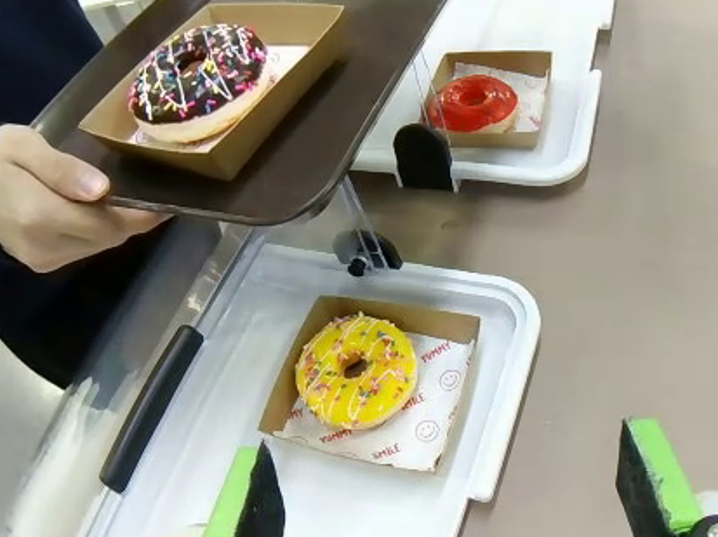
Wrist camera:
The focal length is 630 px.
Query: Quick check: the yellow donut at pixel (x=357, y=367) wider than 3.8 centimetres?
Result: Yep.
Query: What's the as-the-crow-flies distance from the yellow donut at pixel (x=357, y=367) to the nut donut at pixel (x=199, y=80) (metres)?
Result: 0.252 metres.
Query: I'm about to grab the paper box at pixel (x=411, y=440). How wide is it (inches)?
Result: 5.7 inches.
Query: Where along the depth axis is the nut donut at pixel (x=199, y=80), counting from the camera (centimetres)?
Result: 31.1 centimetres.
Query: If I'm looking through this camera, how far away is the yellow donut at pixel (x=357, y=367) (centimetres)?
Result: 47.5 centimetres.
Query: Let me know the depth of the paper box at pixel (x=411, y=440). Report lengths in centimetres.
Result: 45.1 centimetres.
